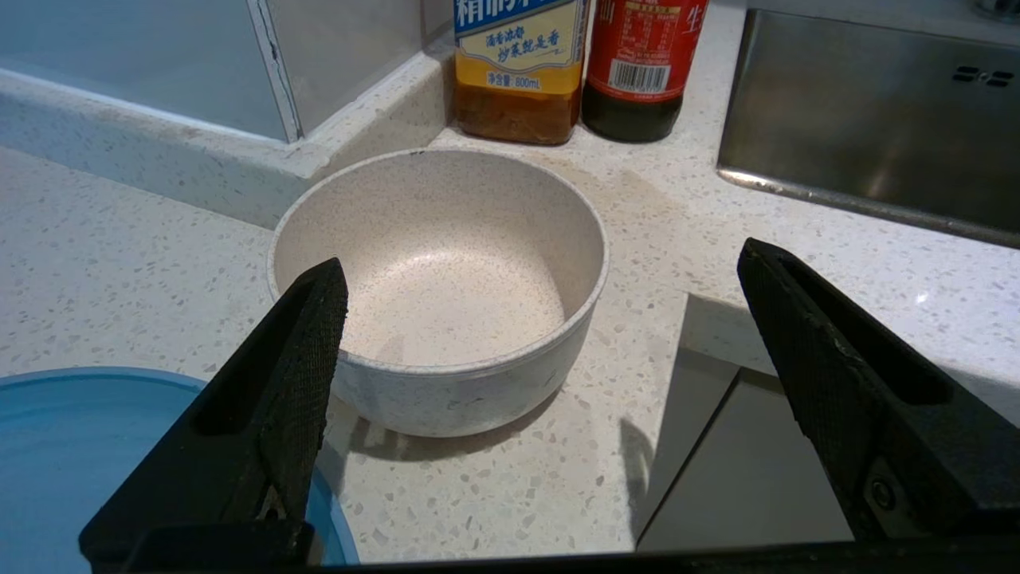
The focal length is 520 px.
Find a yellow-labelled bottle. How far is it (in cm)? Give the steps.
Location: (517, 72)
Endpoints: (453, 70), (581, 73)
Size in pixels = √((581 - 453)² + (73 - 70)²) = 128 px
True size ≈ 7.6 cm
Distance from the camera = focal length · true size / size in pixels = 520 · 7.6 / 128 = 30.9 cm
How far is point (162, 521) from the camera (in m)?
0.067
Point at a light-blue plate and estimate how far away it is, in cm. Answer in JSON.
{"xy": [72, 446], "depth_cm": 18.3}
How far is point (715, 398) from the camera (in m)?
0.291
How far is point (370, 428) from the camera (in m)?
0.199
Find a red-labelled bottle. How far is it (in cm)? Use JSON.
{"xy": [641, 72], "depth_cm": 30.1}
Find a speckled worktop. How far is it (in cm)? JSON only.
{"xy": [119, 270], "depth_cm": 25.7}
